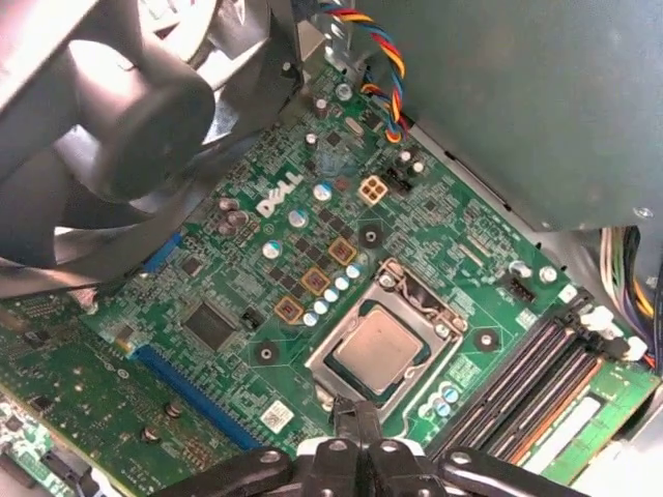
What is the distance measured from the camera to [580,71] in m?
0.104

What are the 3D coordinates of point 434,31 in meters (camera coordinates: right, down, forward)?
(0.034, -0.073, 0.134)

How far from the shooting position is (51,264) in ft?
0.343

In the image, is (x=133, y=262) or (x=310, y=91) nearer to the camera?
(x=133, y=262)

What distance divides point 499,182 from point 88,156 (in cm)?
17.2

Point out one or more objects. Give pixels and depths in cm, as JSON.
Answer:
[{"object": "cpu", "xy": [377, 350], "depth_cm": 19.1}, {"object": "green motherboard", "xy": [447, 223], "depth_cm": 19.9}]

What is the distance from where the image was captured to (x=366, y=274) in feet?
0.643

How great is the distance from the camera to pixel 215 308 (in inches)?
7.72

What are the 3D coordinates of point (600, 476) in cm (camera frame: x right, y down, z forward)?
(14.0, 11.7, 21.1)

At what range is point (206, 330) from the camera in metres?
0.195

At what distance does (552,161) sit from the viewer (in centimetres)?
14.7

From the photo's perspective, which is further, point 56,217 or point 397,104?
point 397,104

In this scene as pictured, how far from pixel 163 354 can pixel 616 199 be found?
0.199 m

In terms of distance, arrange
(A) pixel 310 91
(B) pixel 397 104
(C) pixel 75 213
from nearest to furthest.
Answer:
(C) pixel 75 213
(B) pixel 397 104
(A) pixel 310 91

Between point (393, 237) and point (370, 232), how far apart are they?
1.1 centimetres

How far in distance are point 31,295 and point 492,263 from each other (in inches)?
7.15

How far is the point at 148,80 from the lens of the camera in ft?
0.276

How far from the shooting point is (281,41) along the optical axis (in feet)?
0.383
